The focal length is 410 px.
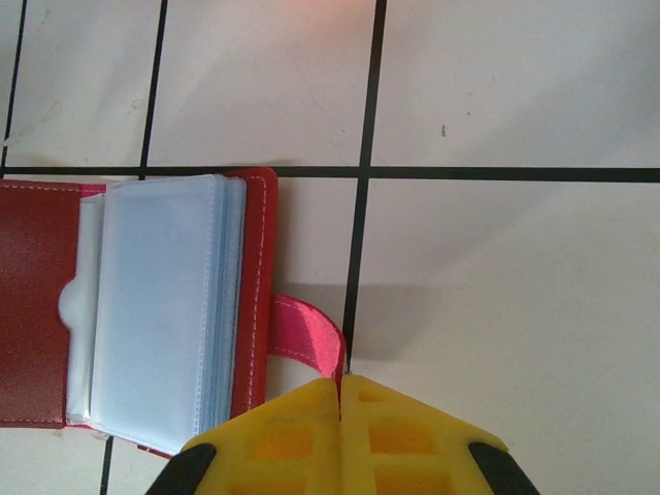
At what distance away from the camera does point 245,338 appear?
0.14 meters

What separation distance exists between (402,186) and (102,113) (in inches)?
5.74

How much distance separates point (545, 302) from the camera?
11.2 cm

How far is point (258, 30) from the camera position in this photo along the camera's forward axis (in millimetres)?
156

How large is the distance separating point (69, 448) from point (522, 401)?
18.5 centimetres

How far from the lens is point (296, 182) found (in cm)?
14.4

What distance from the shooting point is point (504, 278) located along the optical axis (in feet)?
0.38

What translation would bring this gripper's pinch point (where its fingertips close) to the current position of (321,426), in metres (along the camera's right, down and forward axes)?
(-0.004, -0.005, -0.024)

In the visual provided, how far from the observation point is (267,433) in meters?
0.07

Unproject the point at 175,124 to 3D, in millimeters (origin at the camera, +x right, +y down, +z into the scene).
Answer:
(-64, -53, 168)

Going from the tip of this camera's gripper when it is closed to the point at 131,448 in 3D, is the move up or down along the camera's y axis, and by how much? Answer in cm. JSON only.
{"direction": "down", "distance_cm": 4.5}

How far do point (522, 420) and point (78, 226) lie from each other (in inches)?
7.02

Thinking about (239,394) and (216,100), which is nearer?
(239,394)

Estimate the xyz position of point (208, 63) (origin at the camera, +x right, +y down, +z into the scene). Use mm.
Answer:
(-49, -76, 164)

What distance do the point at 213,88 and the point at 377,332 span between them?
0.12 meters

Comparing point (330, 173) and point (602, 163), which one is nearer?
point (602, 163)

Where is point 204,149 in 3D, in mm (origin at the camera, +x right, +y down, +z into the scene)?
(-50, -41, 161)

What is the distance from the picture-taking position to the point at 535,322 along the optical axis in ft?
0.37

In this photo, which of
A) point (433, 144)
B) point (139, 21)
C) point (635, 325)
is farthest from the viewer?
point (139, 21)

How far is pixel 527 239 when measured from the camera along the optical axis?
115mm

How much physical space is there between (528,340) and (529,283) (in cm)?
1.6

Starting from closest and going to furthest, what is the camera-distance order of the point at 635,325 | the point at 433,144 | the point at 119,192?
1. the point at 635,325
2. the point at 433,144
3. the point at 119,192

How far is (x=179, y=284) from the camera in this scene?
0.14 meters

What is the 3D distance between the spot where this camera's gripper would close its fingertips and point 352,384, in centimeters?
1.0

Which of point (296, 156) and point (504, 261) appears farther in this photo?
point (296, 156)

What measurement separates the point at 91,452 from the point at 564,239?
19.8 cm

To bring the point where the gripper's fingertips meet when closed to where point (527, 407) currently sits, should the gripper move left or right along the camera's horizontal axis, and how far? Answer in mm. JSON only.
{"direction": "right", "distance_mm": 52}
